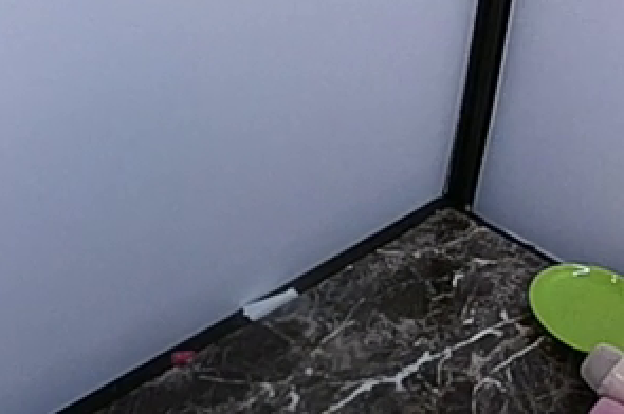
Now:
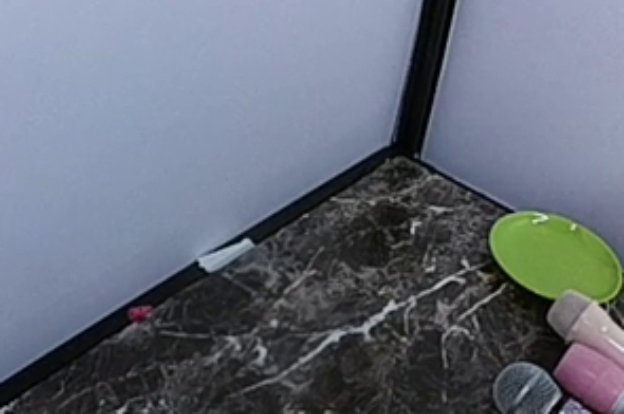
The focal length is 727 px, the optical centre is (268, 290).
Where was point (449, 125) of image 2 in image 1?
[499, 177]
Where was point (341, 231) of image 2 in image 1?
[383, 282]
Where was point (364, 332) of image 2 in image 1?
[397, 382]
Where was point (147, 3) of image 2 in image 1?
[182, 65]
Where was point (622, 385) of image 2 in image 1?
out of view
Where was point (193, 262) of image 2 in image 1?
[238, 311]
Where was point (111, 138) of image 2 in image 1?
[151, 192]
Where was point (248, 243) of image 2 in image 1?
[292, 293]
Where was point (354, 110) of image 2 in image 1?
[401, 163]
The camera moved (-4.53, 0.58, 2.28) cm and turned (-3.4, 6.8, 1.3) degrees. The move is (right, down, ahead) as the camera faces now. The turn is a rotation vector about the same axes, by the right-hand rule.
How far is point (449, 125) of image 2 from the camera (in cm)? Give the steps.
Match in image 1: (499, 177)
Lens distortion: too large to triangulate
Depth ≈ 89.7 cm
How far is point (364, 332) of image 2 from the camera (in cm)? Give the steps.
Match in image 1: (397, 382)
Lens distortion: small
With the camera's turn undone = (397, 382) rotated by (3.4, -6.8, -1.3) degrees = (310, 336)
Shift in x = 310 - 364 = -54 px
Pixels from centre = 310 - 268 = 42 px
Depth = (focal length × move right - pixels from centre × move ahead) / shift = (727 × (-4.53) - 42 × 2.28) / (-54) = (-3293.31 - 95.76) / (-54) = -3389.07 / (-54) = 62.8 cm
